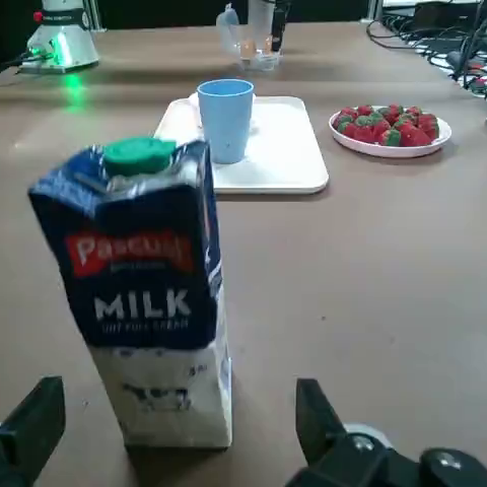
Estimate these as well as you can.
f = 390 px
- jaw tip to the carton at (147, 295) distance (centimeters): 4.1
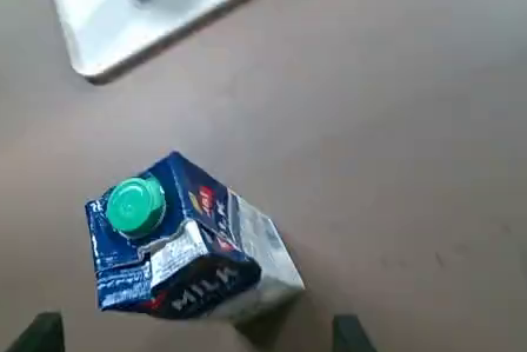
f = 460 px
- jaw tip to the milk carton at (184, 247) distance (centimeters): 7.5
